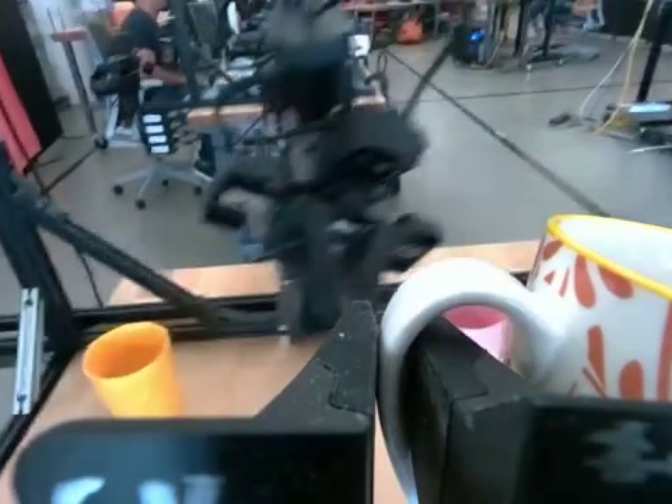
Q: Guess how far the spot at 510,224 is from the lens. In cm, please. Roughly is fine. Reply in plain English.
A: That's 244 cm.
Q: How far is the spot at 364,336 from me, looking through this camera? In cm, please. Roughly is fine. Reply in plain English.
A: The depth is 8 cm.
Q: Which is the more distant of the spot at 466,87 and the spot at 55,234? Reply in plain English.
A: The farther one is the spot at 466,87.
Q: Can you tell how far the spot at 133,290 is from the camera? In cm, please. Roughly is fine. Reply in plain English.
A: Looks like 73 cm.
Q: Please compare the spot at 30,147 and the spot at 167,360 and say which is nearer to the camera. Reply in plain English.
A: The nearer one is the spot at 167,360.
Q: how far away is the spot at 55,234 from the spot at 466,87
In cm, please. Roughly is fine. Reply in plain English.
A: roughly 498 cm
